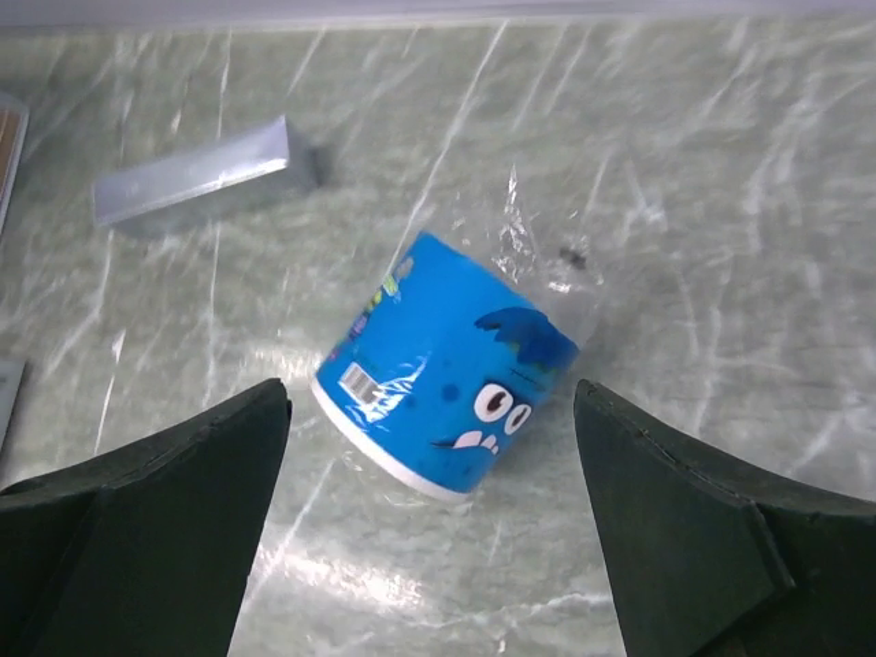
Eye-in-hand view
To fit around the grey bar at (x=199, y=170), the fingers should spread 5.4 cm.
In the real world, the longest dimension of the grey bar at (x=199, y=170) is about 18.0 cm.
